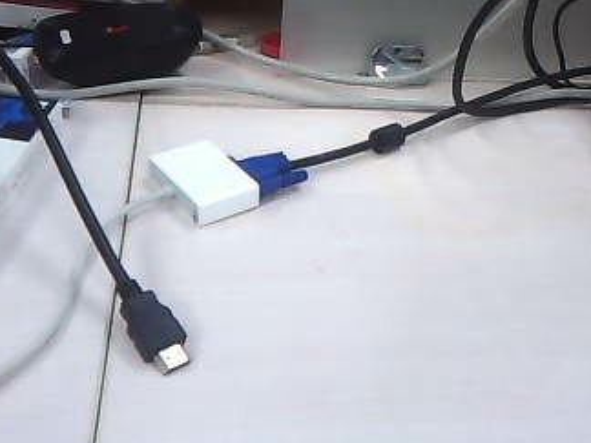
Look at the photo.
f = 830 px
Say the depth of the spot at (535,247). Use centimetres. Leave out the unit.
45.7

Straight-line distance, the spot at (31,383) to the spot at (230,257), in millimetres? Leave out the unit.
119

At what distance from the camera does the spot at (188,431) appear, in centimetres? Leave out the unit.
33.6

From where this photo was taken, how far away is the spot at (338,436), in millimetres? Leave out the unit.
339

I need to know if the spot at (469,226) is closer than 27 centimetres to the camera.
No

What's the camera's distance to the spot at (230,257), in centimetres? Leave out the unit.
43.0

